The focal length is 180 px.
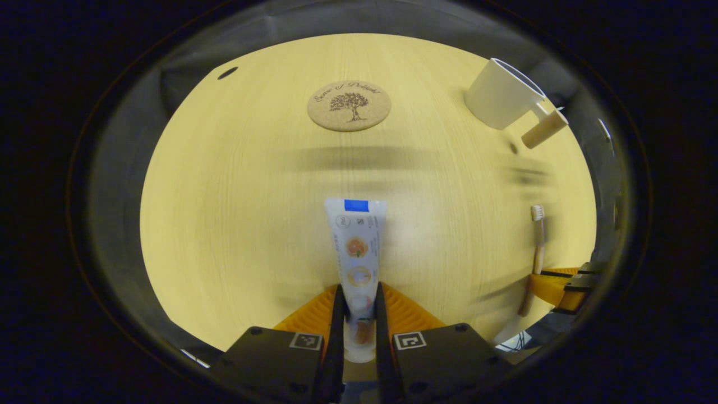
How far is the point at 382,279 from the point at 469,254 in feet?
0.307

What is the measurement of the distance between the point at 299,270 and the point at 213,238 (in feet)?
0.368

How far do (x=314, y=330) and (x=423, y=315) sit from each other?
6.6cm

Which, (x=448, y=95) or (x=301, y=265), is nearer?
(x=301, y=265)

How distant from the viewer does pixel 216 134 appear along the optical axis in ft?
0.586

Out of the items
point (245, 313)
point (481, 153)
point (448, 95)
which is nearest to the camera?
point (245, 313)

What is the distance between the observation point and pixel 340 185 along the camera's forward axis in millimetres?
164

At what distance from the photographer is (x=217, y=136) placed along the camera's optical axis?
0.584 ft

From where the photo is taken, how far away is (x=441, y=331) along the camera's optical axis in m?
0.062

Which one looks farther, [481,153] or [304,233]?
[481,153]

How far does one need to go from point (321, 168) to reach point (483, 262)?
0.665 feet

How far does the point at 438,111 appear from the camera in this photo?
192 millimetres

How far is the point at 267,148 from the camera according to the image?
173mm

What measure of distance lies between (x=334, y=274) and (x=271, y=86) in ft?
1.033

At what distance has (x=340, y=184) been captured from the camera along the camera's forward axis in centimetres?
16.4

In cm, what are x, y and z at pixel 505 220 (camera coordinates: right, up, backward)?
(17.1, -1.9, -16.0)

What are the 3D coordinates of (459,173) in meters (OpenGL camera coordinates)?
(0.106, 0.040, -0.169)

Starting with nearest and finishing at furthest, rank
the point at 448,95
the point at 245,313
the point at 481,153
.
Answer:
the point at 245,313 → the point at 481,153 → the point at 448,95

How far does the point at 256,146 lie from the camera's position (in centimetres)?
17.5

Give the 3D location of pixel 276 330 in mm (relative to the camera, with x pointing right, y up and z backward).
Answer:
(-44, -73, -64)

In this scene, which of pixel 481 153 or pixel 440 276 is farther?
pixel 481 153

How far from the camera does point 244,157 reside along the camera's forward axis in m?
0.171

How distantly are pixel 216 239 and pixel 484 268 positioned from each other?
0.296 m
